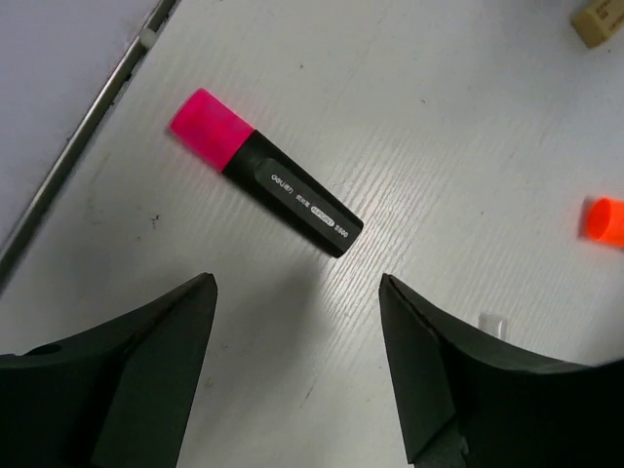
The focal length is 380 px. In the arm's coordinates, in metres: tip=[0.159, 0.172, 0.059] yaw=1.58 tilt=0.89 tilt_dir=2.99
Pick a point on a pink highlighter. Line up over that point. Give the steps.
Pink highlighter: at (263, 172)
Going straight down, the gripper lands at: (280, 270)
Error right in the image ≈ -0.011 m
Error up in the image ≈ 0.047 m
Image right, in the arm's axes = (cos(yaw), sin(yaw)) = (cos(1.58), sin(1.58)) = (-0.009, 1.000)
Image up, in the arm's axes = (-sin(yaw), cos(yaw)) = (-1.000, -0.009)
Move = error right * image right + error up * image up = -0.011 * (-0.009, 1.000) + 0.047 * (-1.000, -0.009) = (-0.047, -0.011) m
Goal = tip + move = (0.159, 0.172) + (-0.047, -0.011) = (0.112, 0.161) m
Length of the move = sqrt((-0.047)^2 + (-0.011)^2) = 0.048 m
Already lined up (within 0.02 m)? 0.048 >= 0.02, so no
